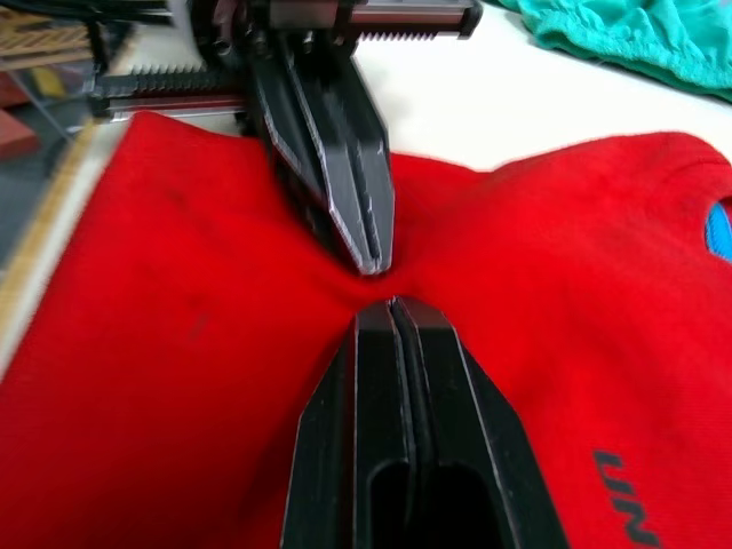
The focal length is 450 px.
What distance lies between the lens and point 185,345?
0.297 ft

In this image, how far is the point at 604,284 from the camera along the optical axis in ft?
0.349

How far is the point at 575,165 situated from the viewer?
0.481 ft

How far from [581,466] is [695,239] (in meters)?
0.095

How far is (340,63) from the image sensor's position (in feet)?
0.421

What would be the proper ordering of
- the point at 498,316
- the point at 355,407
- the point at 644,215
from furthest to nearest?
the point at 644,215, the point at 498,316, the point at 355,407

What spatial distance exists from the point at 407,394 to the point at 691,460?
0.202 feet

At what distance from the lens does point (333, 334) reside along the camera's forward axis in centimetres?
9.6

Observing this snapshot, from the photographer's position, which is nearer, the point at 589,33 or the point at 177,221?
the point at 177,221

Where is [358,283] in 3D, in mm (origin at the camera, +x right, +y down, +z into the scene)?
(-2, 3, 109)

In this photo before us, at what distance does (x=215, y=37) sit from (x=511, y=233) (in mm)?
102

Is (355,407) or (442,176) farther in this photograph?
(442,176)

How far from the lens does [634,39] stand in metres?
0.336

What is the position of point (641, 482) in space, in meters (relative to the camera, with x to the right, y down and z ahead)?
(0.050, 0.038, 0.080)

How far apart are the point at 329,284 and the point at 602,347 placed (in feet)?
0.207

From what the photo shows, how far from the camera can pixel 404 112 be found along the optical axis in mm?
206

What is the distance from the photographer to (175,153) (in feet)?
0.394

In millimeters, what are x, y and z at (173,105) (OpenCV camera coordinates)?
(-57, -48, 130)

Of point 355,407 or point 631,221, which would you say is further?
point 631,221

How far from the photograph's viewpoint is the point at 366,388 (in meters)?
0.063

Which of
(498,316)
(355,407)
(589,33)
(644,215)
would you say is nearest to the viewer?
(355,407)

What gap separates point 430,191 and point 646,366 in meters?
0.074

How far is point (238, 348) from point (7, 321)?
4.6cm
